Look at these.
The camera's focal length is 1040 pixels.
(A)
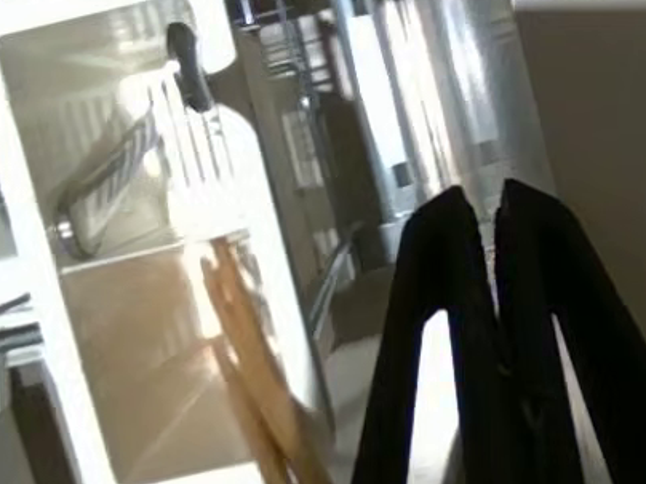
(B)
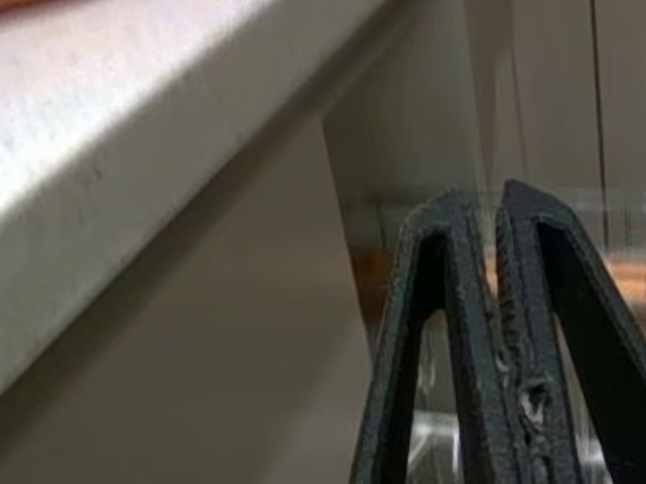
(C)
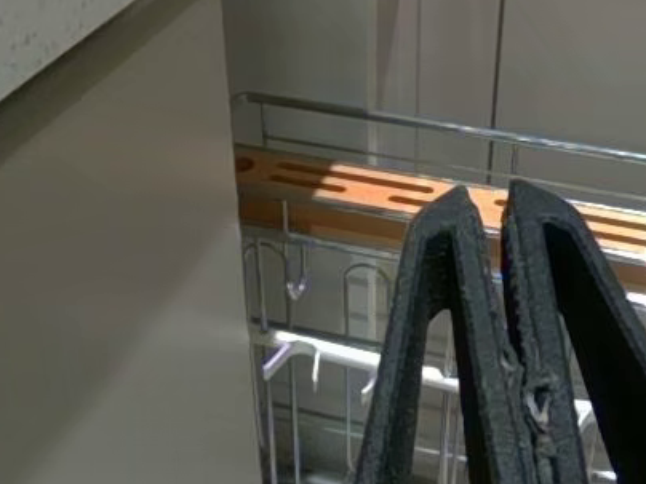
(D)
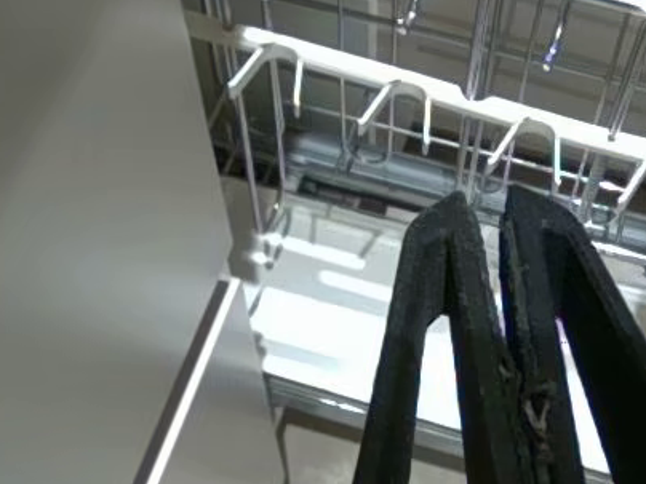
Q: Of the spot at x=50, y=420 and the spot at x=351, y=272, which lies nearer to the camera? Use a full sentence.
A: Of the spot at x=50, y=420 and the spot at x=351, y=272, the camera is closer to the spot at x=50, y=420.
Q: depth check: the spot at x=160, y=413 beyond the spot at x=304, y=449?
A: nope
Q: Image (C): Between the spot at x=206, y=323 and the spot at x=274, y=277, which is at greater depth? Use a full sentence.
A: Ranking the spot at x=206, y=323 and the spot at x=274, y=277 by depth, the farther comes out as the spot at x=274, y=277.
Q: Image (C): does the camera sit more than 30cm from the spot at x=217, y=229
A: yep
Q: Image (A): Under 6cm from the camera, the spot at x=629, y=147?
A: nope
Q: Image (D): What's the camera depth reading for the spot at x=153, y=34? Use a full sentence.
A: From the lens, the spot at x=153, y=34 is about 35.7cm away.
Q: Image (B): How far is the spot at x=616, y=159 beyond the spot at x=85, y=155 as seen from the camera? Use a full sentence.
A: Seen from the camera, the spot at x=616, y=159 lies further off than the spot at x=85, y=155 by about 56.1cm.
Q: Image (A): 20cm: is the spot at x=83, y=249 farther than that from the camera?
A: yep
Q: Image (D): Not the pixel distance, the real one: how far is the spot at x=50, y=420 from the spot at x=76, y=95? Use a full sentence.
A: From the spot at x=50, y=420 to the spot at x=76, y=95 it is 11.1cm.
